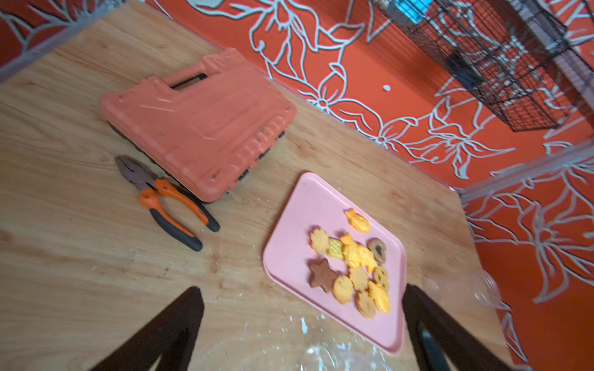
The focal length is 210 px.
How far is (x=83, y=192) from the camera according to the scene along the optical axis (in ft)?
0.86

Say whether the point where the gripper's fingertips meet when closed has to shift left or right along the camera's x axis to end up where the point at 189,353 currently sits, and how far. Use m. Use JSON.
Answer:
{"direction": "left", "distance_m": 0.048}

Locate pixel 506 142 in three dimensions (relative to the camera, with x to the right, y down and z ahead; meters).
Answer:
(0.620, -0.105, 0.623)

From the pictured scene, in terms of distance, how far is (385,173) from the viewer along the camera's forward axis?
626 millimetres

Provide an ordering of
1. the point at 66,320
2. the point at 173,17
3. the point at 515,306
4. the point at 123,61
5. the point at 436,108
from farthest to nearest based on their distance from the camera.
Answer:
the point at 515,306 → the point at 436,108 → the point at 173,17 → the point at 123,61 → the point at 66,320

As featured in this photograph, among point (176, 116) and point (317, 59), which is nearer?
point (176, 116)

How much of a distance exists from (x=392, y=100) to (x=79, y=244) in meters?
0.66

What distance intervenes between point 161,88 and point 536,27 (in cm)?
63.8

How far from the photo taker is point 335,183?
497 millimetres

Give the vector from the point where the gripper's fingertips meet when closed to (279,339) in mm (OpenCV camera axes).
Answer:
(-30, 165, 204)

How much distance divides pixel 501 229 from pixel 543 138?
30.2cm

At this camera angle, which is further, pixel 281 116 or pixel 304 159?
pixel 304 159

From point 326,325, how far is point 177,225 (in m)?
0.27

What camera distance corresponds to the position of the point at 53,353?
0.20 m

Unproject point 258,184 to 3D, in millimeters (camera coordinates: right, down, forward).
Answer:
(-79, 8, 391)

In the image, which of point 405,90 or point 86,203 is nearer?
point 86,203

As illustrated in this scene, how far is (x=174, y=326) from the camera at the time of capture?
79 millimetres

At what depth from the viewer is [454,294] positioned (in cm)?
44.6

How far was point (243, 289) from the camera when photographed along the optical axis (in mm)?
304

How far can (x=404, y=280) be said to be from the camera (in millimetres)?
459

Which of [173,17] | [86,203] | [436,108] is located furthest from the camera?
[436,108]

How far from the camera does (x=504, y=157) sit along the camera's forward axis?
66.2 cm

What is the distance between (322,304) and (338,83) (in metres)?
0.48

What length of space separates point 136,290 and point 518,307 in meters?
0.95

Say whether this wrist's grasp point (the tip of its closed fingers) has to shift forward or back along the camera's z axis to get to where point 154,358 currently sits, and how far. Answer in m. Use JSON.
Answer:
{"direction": "back", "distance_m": 0.025}

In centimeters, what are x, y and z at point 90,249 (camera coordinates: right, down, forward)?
(-24.6, 7.7, 24.3)

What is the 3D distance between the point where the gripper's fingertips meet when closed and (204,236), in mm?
258
